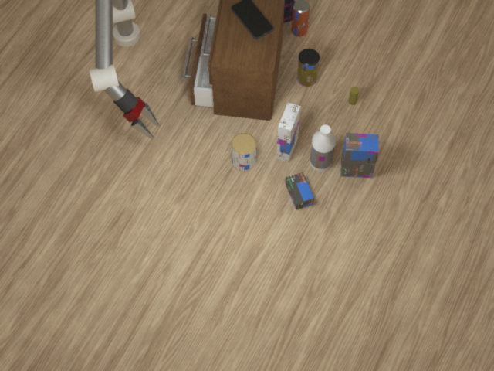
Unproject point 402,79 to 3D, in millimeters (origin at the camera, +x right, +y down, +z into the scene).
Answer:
(499, -340, 2907)

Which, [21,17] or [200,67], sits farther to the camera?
[21,17]

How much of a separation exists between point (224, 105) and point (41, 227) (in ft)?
2.172

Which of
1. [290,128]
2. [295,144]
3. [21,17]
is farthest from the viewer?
[21,17]

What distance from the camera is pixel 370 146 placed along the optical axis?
2608 mm

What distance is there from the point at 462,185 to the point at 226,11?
0.880 meters

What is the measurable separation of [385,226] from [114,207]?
0.804 metres

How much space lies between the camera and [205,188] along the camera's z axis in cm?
272.7

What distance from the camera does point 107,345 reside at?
2.504m

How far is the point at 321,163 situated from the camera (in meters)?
2.709

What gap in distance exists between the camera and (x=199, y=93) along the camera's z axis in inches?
109.64

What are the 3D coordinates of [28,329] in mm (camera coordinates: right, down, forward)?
(-607, 401, 2526)

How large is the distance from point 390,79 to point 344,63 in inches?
6.23

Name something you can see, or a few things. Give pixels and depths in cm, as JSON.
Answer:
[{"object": "phone", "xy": [252, 18], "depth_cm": 268.0}, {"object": "box", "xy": [360, 154], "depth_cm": 262.1}]

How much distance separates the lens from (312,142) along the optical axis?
2.647 m

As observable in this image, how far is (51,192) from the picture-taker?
2724 millimetres

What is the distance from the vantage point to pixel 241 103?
2771mm

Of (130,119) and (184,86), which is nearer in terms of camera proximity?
(130,119)
